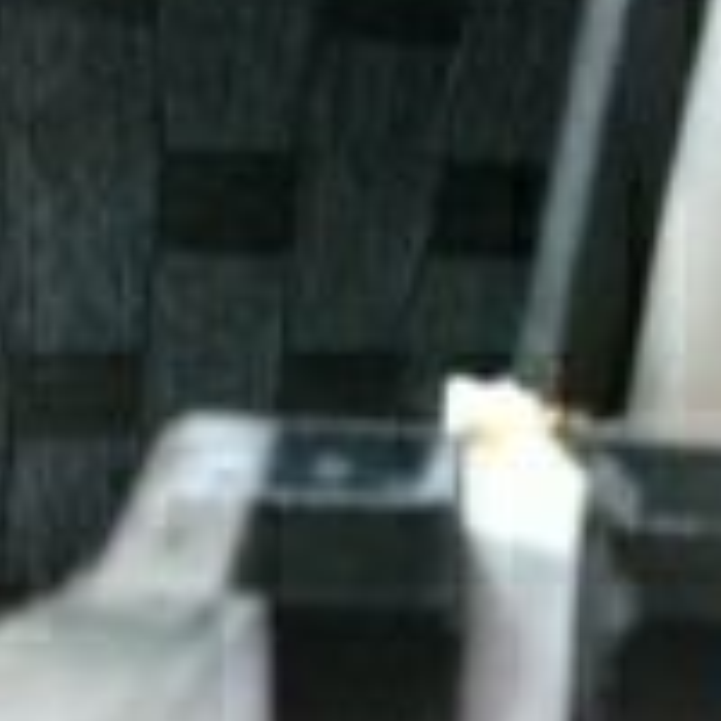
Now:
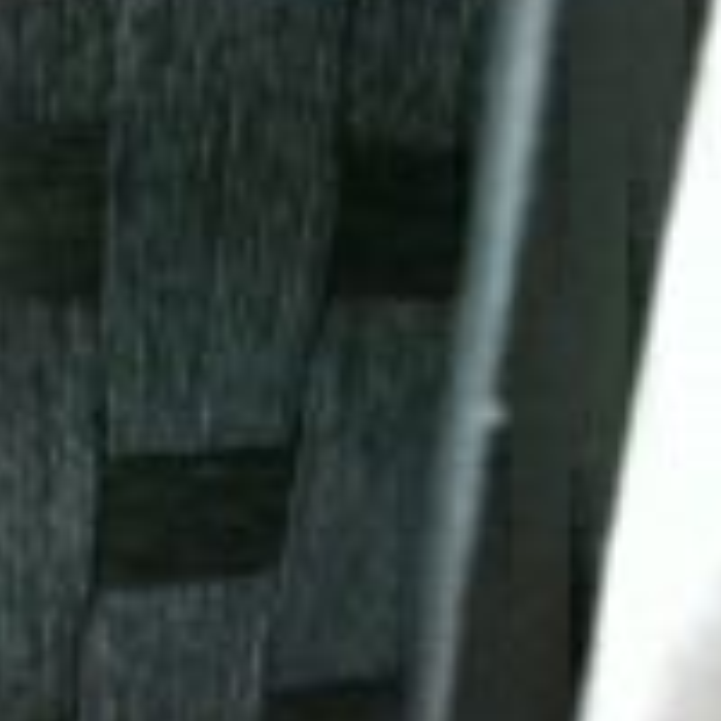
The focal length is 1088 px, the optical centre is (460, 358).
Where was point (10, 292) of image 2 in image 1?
[96, 13]
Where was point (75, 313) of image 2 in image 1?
[141, 33]
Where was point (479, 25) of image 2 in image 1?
out of view
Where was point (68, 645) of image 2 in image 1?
[141, 291]
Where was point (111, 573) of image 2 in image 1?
[172, 238]
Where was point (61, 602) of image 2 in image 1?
[135, 257]
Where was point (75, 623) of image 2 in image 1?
[146, 275]
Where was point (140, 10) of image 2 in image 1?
out of view
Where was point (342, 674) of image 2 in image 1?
[341, 344]
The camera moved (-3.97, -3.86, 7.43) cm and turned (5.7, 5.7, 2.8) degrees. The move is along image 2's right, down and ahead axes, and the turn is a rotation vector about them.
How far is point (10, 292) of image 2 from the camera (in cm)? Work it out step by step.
Same point in image 1: (96, 13)
Lens distortion: small
With the camera's turn undone = (96, 13) rotated by (-5.7, -5.7, -2.8) degrees = (-32, 139)
Disparity in y = 139 - 292 = -153 px
Pixels from centre = 139 - 358 = -219 px
Depth = (focal length · move down - pixels from centre · move ahead) / disparity = (1088 · (-3.86) - (-219) · 7.43) / (-153) = (-4199.68 - (-1627.17)) / (-153) = -2572.51 / (-153) = 16.8 cm
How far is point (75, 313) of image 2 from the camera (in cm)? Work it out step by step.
Same point in image 1: (141, 33)
Lens distortion: small
With the camera's turn undone = (141, 33) rotated by (-5.7, -5.7, -2.8) degrees = (16, 157)
Disparity in y = 157 - 313 = -156 px
Pixels from centre = 157 - 358 = -201 px
Depth = (focal length · move down - pixels from centre · move ahead) / disparity = (1088 · (-3.86) - (-201) · 7.43) / (-156) = (-4199.68 - (-1493.43)) / (-156) = -2706.25 / (-156) = 17.3 cm
